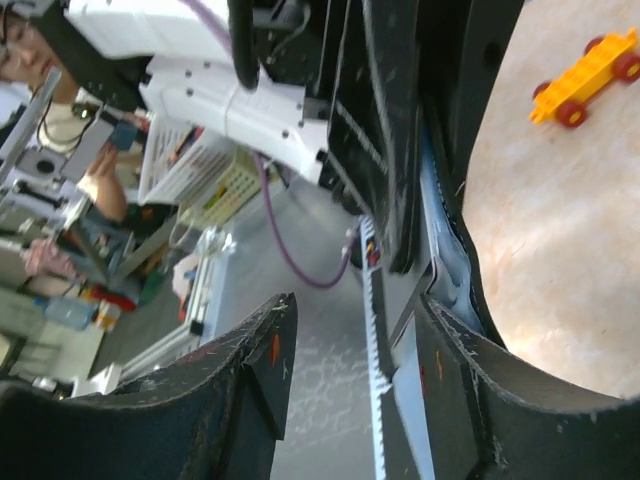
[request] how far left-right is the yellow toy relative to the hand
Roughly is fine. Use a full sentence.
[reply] Compared with the fingertips, the yellow toy sits off to the side by 9 inches right.
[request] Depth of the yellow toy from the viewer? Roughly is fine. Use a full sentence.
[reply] As far as I can tell, the yellow toy is 16 inches from the camera.
